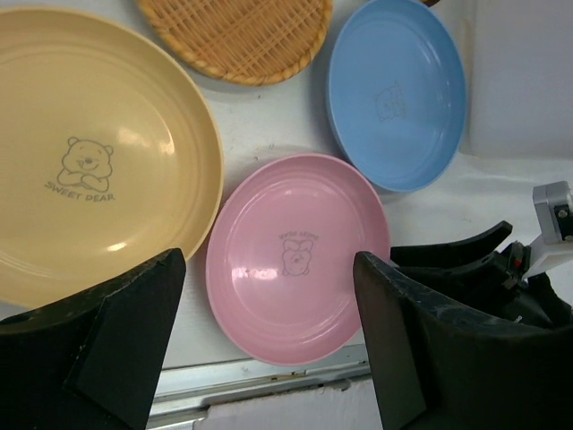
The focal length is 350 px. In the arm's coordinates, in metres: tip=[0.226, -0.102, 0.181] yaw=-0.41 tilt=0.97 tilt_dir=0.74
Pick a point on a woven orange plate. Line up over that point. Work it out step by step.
Woven orange plate: at (247, 42)
Going straight down, the gripper lands at: (174, 232)
Gap right in the image ≈ 0.056 m
Gap up in the image ≈ 0.159 m
Image right, in the arm's axes = (cos(yaw), sin(yaw)) = (cos(-0.41), sin(-0.41)) = (0.917, -0.399)
Image up, in the arm's axes = (-sin(yaw), cos(yaw)) = (0.399, 0.917)
Move = gap right · image right + gap up · image up = 0.056 · (0.917, -0.399) + 0.159 · (0.399, 0.917) = (0.115, 0.123) m
Goal = tip + move = (0.226, -0.102) + (0.115, 0.123) = (0.341, 0.021) m
Length of the move = √(0.115² + 0.123²) = 0.168 m
Already lined up (within 0.02 m)? 0.168 ≥ 0.02, so no
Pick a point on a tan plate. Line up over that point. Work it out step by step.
Tan plate: at (112, 154)
Going straight down, the gripper lands at: (174, 232)
Gap right in the image ≈ -0.046 m
Gap up in the image ≈ 0.061 m
Image right, in the arm's axes = (cos(yaw), sin(yaw)) = (cos(-0.41), sin(-0.41)) = (0.917, -0.399)
Image up, in the arm's axes = (-sin(yaw), cos(yaw)) = (0.399, 0.917)
Move = gap right · image right + gap up · image up = -0.046 · (0.917, -0.399) + 0.061 · (0.399, 0.917) = (-0.018, 0.074) m
Goal = tip + move = (0.226, -0.102) + (-0.018, 0.074) = (0.208, -0.028) m
Length of the move = √((-0.018)² + 0.074²) = 0.076 m
Already lined up (within 0.02 m)? 0.076 ≥ 0.02, so no
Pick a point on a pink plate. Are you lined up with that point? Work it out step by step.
Pink plate: at (291, 228)
Going straight down, the gripper lands at: (174, 232)
Gap right in the image ≈ 0.112 m
Gap up in the image ≈ -0.002 m
Image right, in the arm's axes = (cos(yaw), sin(yaw)) = (cos(-0.41), sin(-0.41)) = (0.917, -0.399)
Image up, in the arm's axes = (-sin(yaw), cos(yaw)) = (0.399, 0.917)
Move = gap right · image right + gap up · image up = 0.112 · (0.917, -0.399) + (-0.002) · (0.399, 0.917) = (0.102, -0.047) m
Goal = tip + move = (0.226, -0.102) + (0.102, -0.047) = (0.328, -0.149) m
Length of the move = √(0.102² + (-0.047)²) = 0.112 m
Lined up (within 0.02 m)? 0.112 ≥ 0.02, so no
